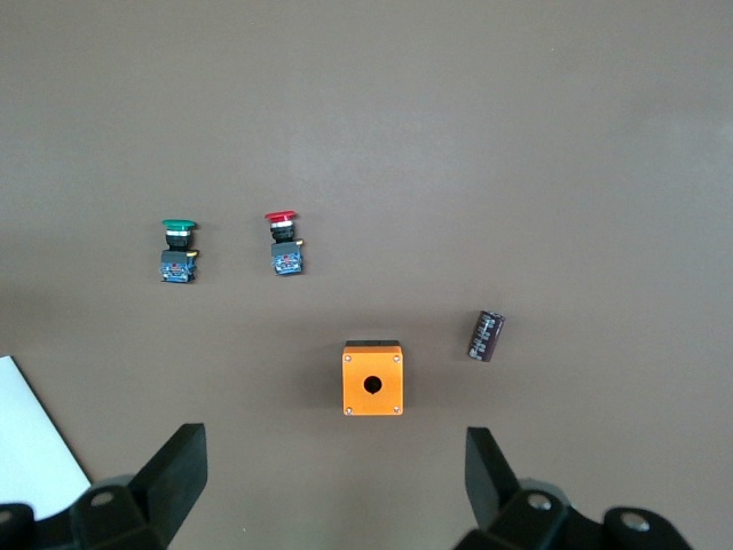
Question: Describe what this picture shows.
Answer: Two push-button switches, one green and one red, lie on a plain grey surface with an orange box that has a hole in it and a small dark cylinder, while black gripper fingers show at the bottom and a white object sits at the left edge.

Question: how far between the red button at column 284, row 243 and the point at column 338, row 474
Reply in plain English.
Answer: Roughly 33.1 cm.

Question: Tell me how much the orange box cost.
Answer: I can't tell the price of the orange box from a photo.

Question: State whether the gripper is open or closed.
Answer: It is open.

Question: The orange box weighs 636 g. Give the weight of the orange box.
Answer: 636 g

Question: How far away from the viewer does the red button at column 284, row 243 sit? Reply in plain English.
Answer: Roughly 54.8 cm.

